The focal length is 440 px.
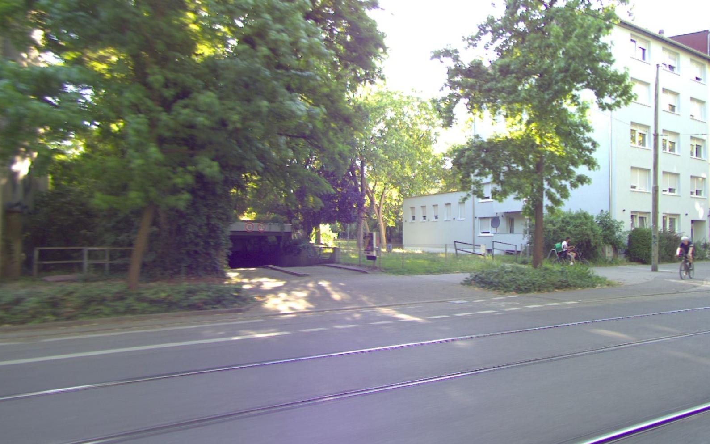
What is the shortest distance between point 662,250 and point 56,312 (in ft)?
103

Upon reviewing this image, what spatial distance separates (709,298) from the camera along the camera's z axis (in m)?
10.7

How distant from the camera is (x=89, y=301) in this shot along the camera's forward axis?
896 cm

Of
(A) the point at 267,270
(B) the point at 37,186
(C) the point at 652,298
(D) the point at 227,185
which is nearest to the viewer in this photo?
(C) the point at 652,298

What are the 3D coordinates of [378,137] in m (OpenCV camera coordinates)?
(2.33, -8.18, 44.22)

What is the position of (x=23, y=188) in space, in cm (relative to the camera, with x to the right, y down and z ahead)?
(-1229, -120, 1681)

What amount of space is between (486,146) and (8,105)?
41.6ft

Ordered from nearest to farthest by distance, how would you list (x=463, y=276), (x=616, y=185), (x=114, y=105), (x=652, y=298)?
(x=114, y=105) → (x=652, y=298) → (x=463, y=276) → (x=616, y=185)

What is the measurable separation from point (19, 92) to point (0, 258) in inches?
287

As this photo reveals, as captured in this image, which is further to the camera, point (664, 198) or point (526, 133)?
point (664, 198)

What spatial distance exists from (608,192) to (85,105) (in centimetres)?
2844

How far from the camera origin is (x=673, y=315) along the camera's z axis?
27.2 ft

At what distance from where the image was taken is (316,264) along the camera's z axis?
21674 mm

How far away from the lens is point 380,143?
40.3 meters

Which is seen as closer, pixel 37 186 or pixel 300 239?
pixel 37 186

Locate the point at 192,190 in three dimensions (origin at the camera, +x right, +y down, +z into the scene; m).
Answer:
(-5.51, -1.04, 15.21)

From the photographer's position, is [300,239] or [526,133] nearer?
[526,133]

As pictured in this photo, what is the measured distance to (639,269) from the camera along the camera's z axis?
20.0 metres

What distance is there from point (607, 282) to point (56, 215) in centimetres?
1989

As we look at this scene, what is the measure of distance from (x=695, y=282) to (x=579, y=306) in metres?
8.59

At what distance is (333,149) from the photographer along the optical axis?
65.4ft

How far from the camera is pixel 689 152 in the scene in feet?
107

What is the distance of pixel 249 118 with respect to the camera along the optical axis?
9276 mm
